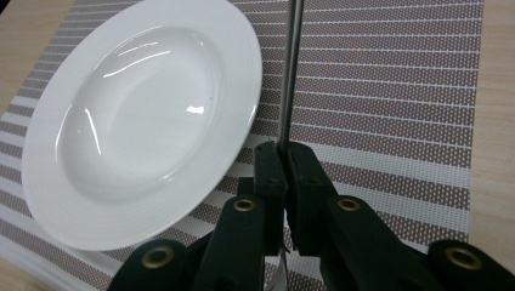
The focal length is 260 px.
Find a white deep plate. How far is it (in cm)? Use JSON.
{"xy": [140, 114], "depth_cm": 22.4}
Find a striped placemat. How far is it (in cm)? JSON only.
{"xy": [394, 91], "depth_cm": 16.9}
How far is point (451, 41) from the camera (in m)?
0.168
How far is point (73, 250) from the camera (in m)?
0.207
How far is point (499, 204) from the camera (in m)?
0.131
